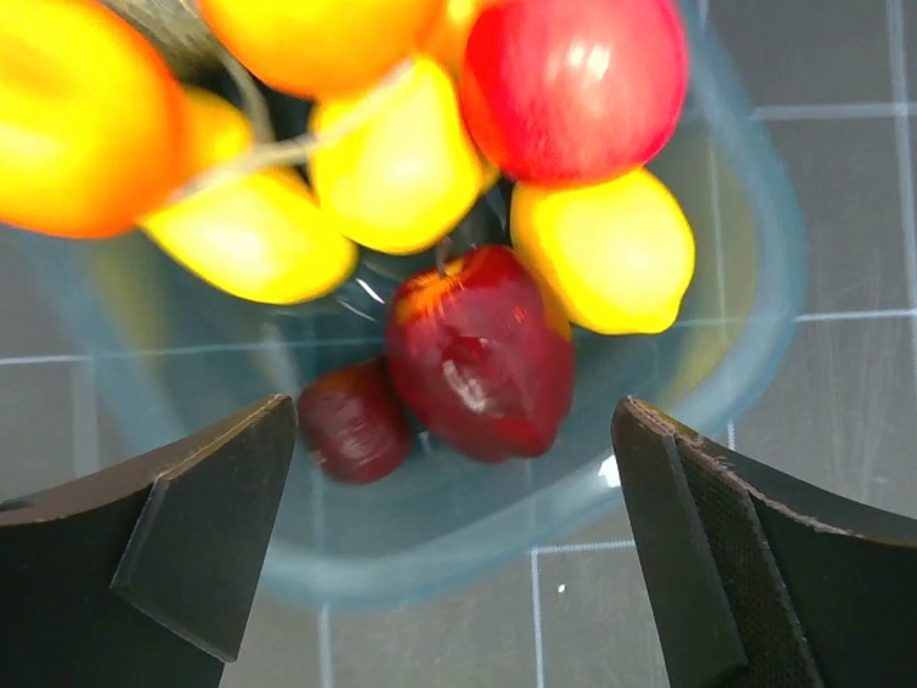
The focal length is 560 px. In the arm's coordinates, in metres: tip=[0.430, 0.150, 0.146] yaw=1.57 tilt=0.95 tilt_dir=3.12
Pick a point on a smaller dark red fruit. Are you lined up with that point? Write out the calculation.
Smaller dark red fruit: pixel (351, 423)
Spot straight below the gripper: (447, 404)
Error right in the image ≈ -0.038 m
Error up in the image ≈ -0.008 m
Image right, in the arm's axes = (cos(yaw), sin(yaw)) = (cos(1.57), sin(1.57)) = (0.001, 1.000)
Image up, in the arm's axes = (-sin(yaw), cos(yaw)) = (-1.000, 0.001)
Move = error right × image right + error up × image up = -0.038 × (0.001, 1.000) + (-0.008) × (-1.000, 0.001) = (0.008, -0.038) m
Goal = tip + move = (0.430, 0.150) + (0.008, -0.038) = (0.438, 0.112) m
Length of the move = √(0.008² + (-0.038)²) = 0.039 m
Lined up (within 0.02 m)? 0.039 ≥ 0.02, so no
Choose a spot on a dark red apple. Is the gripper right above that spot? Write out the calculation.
Dark red apple: pixel (480, 351)
Spot straight below the gripper: (447, 404)
Error right in the image ≈ 0.012 m
Error up in the image ≈ 0.020 m
Image right, in the arm's axes = (cos(yaw), sin(yaw)) = (cos(1.57), sin(1.57)) = (0.001, 1.000)
Image up, in the arm's axes = (-sin(yaw), cos(yaw)) = (-1.000, 0.001)
Move = error right × image right + error up × image up = 0.012 × (0.001, 1.000) + 0.020 × (-1.000, 0.001) = (-0.020, 0.012) m
Goal = tip + move = (0.430, 0.150) + (-0.020, 0.012) = (0.410, 0.162) m
Length of the move = √((-0.020)² + 0.012²) = 0.023 m
Lined up (within 0.02 m)? 0.023 ≥ 0.02, so no
